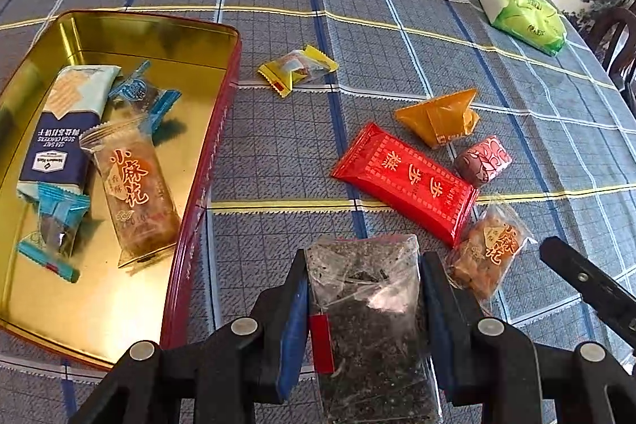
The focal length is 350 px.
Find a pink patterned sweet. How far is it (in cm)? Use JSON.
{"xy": [484, 160], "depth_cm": 28.4}
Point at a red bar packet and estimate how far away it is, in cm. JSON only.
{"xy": [407, 183], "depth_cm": 26.1}
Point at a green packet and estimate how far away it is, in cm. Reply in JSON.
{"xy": [527, 19], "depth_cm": 45.4}
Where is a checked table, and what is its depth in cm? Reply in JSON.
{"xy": [541, 69], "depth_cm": 47.0}
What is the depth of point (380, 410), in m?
0.085
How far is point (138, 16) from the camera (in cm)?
20.9
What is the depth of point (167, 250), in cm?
18.8
